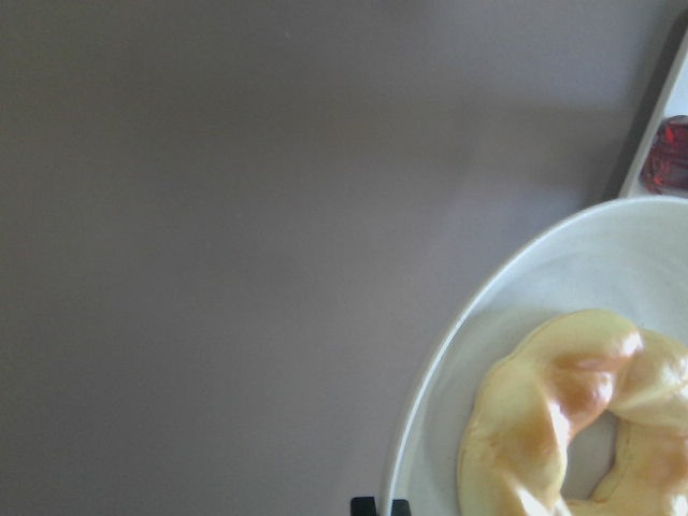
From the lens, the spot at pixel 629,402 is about seventeen centimetres away.
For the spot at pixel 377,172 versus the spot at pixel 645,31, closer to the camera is the spot at pixel 377,172.
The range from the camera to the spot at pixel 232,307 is twenty-eight centimetres.
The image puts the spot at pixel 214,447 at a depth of twenty-nine centimetres.
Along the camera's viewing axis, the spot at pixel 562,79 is thirty-four centimetres out.
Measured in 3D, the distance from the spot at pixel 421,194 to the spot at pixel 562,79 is thirteen centimetres.
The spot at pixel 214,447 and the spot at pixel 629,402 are twenty-two centimetres apart.
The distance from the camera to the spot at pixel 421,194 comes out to thirty-one centimetres.
